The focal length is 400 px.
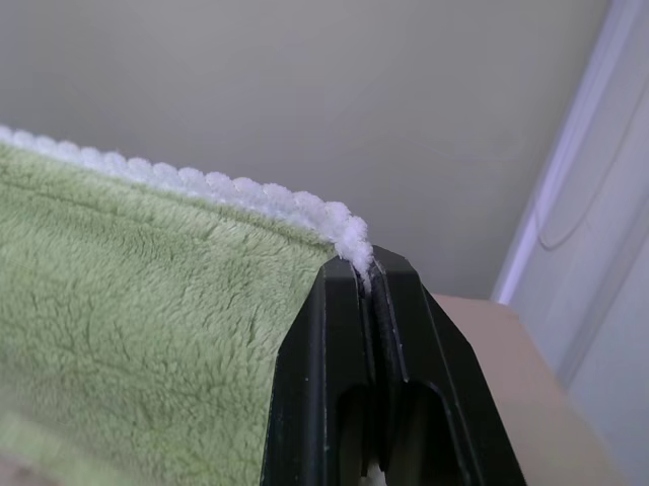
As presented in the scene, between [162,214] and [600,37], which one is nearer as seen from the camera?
[162,214]

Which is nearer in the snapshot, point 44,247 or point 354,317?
point 354,317

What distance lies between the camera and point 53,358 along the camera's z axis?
0.098 metres

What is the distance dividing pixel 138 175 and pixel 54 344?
0.048 m

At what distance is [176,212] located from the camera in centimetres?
10.7

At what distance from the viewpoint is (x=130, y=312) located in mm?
96

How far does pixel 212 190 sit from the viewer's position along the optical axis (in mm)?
106

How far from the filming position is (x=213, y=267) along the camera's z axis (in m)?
0.102

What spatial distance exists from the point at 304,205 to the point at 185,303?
38mm

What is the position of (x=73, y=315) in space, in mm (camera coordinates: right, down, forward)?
(-61, 18, 99)

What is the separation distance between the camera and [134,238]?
107 mm

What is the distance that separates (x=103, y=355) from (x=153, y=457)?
2.7 centimetres

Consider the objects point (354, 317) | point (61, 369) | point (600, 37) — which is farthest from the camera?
point (600, 37)

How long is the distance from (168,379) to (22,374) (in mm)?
42

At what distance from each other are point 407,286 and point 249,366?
0.039 m

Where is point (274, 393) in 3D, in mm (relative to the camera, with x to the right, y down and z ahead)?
(-7, 23, 61)

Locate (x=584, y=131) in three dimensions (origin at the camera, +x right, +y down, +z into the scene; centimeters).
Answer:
(41.9, -17.7, 62.3)

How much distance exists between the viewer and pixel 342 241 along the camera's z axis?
0.306 feet

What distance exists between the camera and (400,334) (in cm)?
6.5

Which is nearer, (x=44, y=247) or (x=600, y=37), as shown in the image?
(x=44, y=247)

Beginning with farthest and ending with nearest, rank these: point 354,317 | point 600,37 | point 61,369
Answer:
point 600,37 > point 61,369 > point 354,317

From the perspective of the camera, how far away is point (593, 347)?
534 millimetres

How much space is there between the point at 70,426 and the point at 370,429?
0.259ft
